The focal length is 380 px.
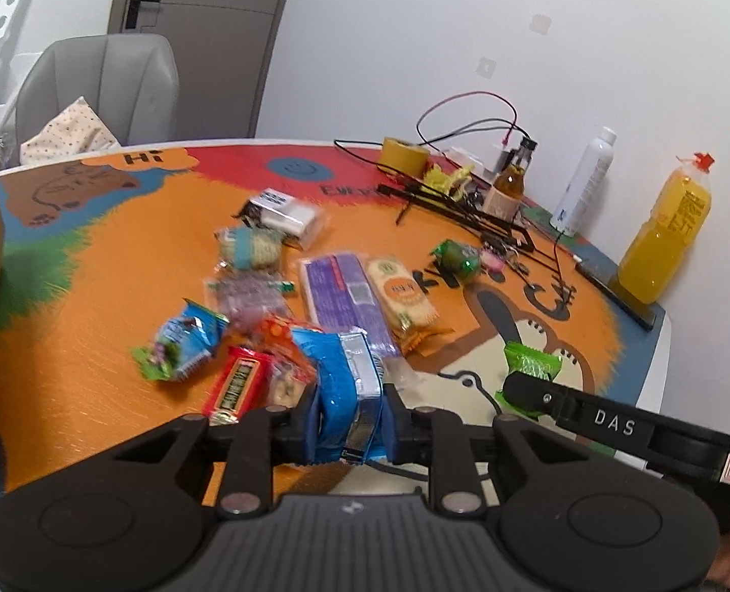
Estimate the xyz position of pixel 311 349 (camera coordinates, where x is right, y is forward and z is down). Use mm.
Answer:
(-20, 142, 20)

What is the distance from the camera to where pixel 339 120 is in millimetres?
1339

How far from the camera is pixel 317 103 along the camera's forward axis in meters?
1.43

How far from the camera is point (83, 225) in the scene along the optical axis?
27.5cm

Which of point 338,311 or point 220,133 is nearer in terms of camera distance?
point 338,311

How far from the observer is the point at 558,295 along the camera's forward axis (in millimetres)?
434

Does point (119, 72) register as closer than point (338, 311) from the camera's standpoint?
No

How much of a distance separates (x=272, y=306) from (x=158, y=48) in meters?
0.97

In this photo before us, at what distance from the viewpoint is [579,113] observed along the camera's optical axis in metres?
0.68

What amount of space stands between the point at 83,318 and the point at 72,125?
851 mm

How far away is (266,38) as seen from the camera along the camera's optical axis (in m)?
1.60

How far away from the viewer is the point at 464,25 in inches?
32.85

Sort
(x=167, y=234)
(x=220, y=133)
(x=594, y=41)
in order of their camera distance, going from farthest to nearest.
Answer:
1. (x=220, y=133)
2. (x=594, y=41)
3. (x=167, y=234)

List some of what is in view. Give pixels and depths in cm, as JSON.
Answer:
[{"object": "orange juice bottle", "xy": [667, 237], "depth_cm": 48.0}, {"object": "orange cracker pack", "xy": [404, 300], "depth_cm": 28.1}, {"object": "white pack", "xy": [287, 211], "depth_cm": 33.2}, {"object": "red bar", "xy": [237, 384], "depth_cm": 18.6}, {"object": "blue-green packet", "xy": [183, 341], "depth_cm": 19.0}, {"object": "purple bar", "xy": [342, 295], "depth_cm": 25.7}]

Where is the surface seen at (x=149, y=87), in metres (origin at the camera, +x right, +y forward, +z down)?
(-0.557, 0.759, -0.551)

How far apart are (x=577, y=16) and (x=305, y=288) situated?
0.90m

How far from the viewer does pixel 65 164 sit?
1.165 ft

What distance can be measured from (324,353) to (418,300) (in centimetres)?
15.6
